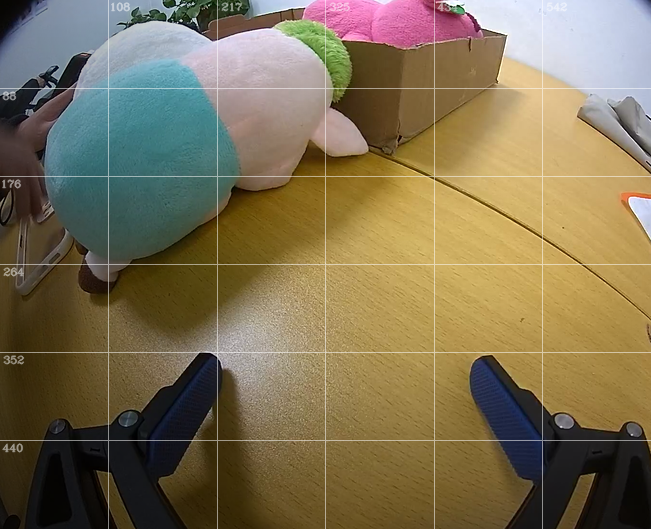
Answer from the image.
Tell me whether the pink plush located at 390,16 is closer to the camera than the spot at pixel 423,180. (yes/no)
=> no
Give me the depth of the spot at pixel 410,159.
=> ~18.9 centimeters
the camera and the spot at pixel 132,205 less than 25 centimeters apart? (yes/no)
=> yes
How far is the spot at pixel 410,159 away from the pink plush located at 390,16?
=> ~17.1 centimeters
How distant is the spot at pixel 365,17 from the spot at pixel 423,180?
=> ~21.4 centimeters
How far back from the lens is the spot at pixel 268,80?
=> ~11.2 centimeters
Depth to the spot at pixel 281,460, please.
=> ~8.7 centimeters
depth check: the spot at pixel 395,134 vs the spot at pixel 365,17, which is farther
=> the spot at pixel 365,17
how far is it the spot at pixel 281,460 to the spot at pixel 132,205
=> ~11.5 centimeters
